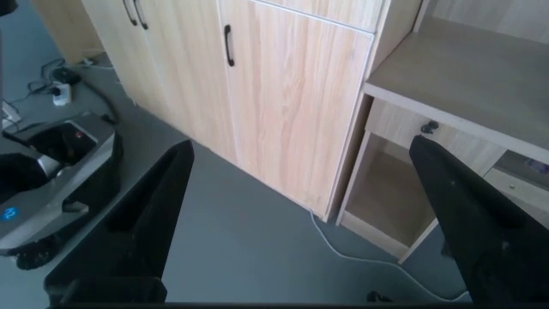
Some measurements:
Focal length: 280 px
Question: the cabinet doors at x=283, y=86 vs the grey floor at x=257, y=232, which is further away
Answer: The grey floor

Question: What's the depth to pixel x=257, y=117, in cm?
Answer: 84.9 centimetres

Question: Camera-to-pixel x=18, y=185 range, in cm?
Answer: 94.8 centimetres

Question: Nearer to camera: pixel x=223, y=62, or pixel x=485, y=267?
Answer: Pixel x=485, y=267

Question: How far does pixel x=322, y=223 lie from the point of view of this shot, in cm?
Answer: 102.2 centimetres

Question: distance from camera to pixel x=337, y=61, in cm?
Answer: 59.6 centimetres

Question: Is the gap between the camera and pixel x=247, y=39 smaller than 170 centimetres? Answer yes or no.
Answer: Yes

